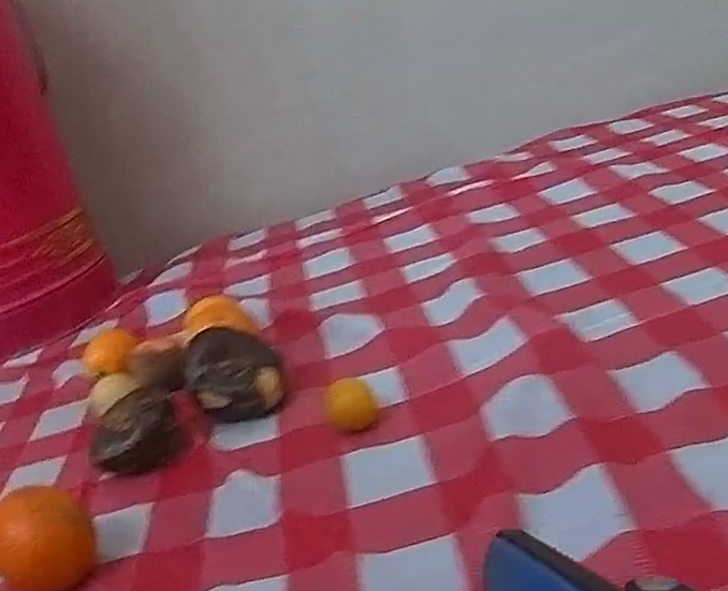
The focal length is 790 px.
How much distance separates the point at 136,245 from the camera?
65.4 cm

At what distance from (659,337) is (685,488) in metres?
0.101

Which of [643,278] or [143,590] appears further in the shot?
[643,278]

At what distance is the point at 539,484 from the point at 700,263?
7.02 inches

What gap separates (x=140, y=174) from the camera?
637 mm

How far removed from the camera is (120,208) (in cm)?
64.3

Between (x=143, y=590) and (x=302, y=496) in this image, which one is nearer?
(x=143, y=590)

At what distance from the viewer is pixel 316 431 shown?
0.316 m

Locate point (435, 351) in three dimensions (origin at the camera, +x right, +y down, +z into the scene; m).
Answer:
(0.032, 0.024, 0.351)

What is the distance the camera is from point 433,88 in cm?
64.7

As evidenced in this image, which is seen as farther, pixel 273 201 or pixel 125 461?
pixel 273 201

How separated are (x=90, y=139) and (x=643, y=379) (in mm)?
498

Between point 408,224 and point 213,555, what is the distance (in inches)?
12.73

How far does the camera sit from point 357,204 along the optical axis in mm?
631

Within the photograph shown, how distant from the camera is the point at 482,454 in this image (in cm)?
26.6

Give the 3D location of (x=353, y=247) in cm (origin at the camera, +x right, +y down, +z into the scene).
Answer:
(-0.6, -3.2, 52.6)

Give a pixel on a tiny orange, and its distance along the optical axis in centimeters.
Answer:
(352, 404), 30.3 centimeters

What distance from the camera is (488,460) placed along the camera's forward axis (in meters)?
0.258

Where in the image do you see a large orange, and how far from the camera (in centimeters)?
(41,538), 24.2 centimeters
